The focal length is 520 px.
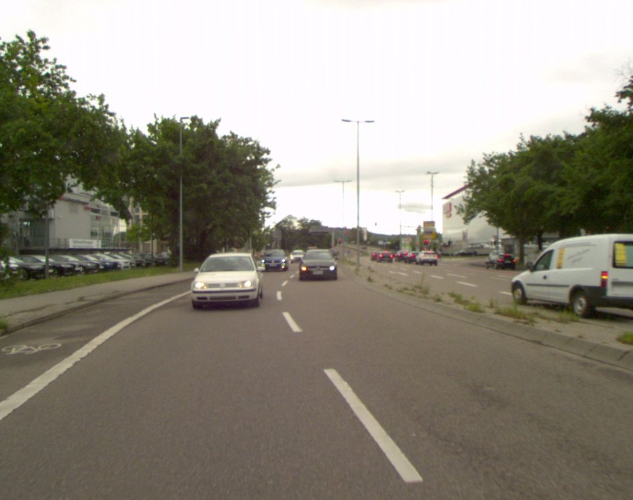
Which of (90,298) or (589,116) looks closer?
(90,298)

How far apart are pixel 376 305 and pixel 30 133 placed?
11.5 m

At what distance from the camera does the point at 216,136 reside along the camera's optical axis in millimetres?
34714

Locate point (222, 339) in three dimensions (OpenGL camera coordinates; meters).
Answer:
(-1.75, -1.65, -9.41)

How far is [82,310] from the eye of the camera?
14027 mm

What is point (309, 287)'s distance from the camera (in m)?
20.7

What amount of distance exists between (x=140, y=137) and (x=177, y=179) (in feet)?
18.4

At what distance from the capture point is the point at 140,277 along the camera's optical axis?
26.4 meters

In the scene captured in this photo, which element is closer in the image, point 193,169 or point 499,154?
point 193,169

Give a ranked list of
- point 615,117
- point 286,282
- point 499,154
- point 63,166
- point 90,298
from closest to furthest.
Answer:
point 90,298
point 63,166
point 286,282
point 615,117
point 499,154

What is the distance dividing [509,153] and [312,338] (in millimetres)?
55417

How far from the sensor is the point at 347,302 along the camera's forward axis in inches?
585

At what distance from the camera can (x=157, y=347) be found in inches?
346

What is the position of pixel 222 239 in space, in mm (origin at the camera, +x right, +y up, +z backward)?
(-10718, 1134, -57672)

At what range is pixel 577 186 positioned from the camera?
3973 centimetres

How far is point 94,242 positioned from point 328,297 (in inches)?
2059

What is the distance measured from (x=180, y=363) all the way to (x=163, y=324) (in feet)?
13.9

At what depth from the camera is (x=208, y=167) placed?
34162 mm

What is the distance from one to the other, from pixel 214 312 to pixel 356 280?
422 inches

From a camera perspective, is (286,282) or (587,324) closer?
(587,324)

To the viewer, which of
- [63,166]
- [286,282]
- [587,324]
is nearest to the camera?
[587,324]

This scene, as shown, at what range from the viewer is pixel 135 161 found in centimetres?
3281

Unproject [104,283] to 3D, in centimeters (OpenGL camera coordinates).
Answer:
(-933, -146, -2213)
